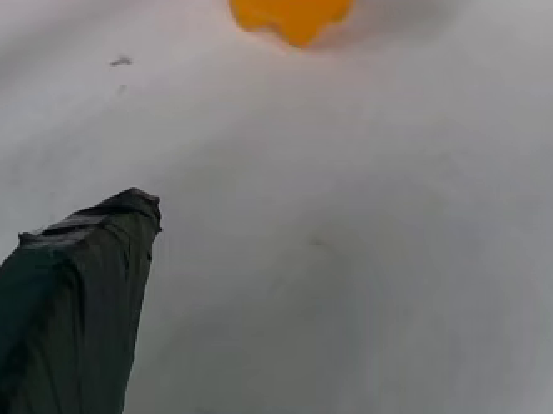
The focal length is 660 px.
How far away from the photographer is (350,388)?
169 mm

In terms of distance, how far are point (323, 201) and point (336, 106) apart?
0.047 metres

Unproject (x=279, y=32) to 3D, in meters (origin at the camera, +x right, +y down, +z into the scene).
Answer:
(0.002, -0.071, 0.264)

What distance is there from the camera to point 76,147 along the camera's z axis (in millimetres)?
226

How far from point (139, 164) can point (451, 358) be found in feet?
0.384

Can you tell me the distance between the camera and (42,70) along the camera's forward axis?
0.816 feet

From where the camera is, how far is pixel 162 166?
0.221 metres

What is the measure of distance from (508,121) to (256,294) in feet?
0.401

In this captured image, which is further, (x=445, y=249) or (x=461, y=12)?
(x=461, y=12)

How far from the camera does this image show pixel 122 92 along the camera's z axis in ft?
0.797

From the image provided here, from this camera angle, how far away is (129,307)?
90 mm

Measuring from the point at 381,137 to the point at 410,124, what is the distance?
0.045 ft

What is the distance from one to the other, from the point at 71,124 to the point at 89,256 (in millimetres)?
166

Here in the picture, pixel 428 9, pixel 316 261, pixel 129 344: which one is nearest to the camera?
pixel 129 344

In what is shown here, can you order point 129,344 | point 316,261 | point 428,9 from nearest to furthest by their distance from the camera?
point 129,344
point 316,261
point 428,9

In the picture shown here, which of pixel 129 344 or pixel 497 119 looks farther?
pixel 497 119

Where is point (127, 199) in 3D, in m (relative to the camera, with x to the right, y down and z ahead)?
(-0.022, -0.001, 0.098)

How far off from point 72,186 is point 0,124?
1.60 inches

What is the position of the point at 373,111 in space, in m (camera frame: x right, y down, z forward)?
(0.037, -0.036, 0.242)

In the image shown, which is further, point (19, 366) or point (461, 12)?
point (461, 12)

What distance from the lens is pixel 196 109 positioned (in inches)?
9.43

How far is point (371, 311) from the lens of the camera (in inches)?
7.28

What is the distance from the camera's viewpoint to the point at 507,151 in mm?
231
